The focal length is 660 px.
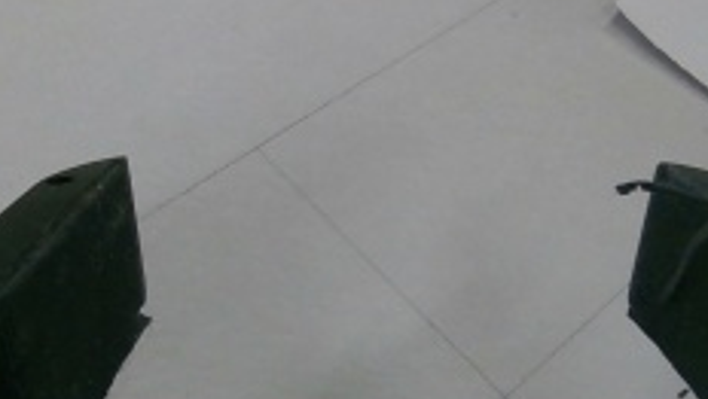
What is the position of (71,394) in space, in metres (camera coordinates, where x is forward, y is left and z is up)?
(0.079, 0.035, -0.024)

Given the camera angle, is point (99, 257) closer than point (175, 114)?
Yes

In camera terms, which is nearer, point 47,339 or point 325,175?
point 47,339

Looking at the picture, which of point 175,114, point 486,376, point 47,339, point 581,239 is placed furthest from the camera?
point 175,114

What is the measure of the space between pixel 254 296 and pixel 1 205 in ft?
0.238

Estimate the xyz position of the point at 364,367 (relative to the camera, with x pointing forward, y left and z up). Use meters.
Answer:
(0.145, -0.002, -0.038)

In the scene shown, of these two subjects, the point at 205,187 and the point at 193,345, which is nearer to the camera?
the point at 193,345

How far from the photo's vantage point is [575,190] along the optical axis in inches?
6.87

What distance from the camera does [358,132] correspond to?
18.6 cm

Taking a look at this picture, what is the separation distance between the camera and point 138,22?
212mm

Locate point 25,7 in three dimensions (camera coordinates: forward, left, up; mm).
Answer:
(216, 105, 61)

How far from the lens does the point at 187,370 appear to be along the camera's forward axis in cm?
14.4

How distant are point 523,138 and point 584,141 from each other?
1.7cm

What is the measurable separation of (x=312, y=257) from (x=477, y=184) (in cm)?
4.8

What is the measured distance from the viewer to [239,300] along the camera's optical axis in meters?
0.154

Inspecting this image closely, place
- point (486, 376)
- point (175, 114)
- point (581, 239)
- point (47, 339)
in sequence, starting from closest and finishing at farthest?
point (47, 339)
point (486, 376)
point (581, 239)
point (175, 114)

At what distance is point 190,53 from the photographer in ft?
0.668

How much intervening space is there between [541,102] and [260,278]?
95mm

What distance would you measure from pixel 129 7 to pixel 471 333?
150 mm

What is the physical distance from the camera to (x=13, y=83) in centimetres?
19.6

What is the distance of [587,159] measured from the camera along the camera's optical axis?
0.592 feet

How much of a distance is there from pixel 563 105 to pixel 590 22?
0.121ft

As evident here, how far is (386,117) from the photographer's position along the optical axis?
0.620ft
